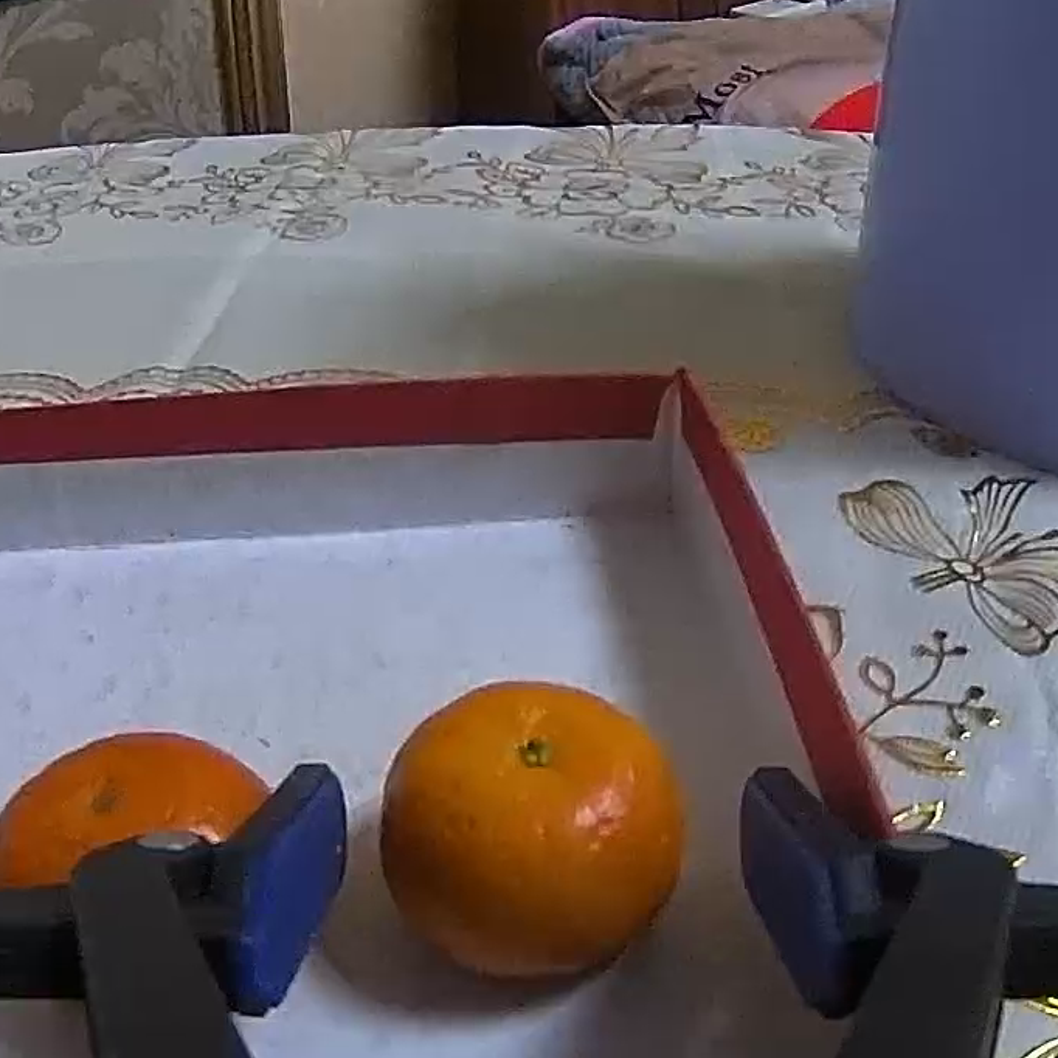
The real-world width of the mandarin located at [532, 829] is close to 0.042 metres.
